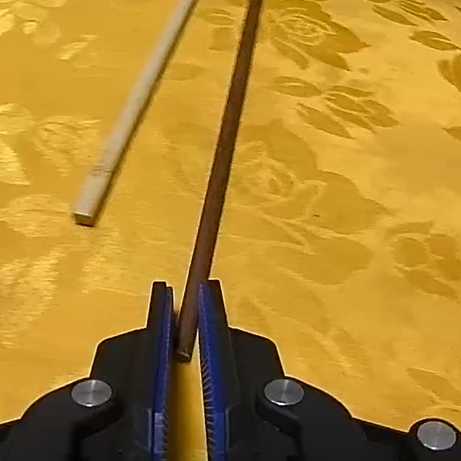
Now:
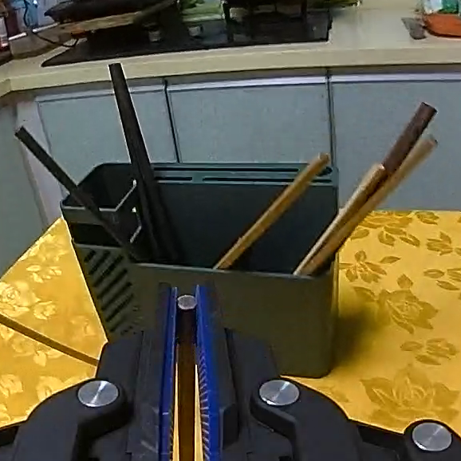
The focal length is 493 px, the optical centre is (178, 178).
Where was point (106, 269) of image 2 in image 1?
out of view
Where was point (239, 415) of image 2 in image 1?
on the gripper
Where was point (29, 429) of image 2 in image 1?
on the gripper
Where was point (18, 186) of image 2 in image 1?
out of view
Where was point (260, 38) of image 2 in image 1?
out of view
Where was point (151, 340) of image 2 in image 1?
on the gripper
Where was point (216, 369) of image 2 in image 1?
on the gripper
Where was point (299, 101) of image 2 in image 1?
out of view
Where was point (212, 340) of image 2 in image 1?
on the gripper
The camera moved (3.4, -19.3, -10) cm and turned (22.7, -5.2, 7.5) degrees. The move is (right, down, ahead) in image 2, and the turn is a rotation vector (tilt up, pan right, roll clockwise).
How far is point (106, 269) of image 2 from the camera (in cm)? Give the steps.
Match in image 1: out of view, so can't triangulate
Depth by eye ≈ 39.8 cm
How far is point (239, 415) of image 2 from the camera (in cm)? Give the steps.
Match in image 1: it moves with the camera, so can't triangulate
Depth by eye ≈ 7.7 cm
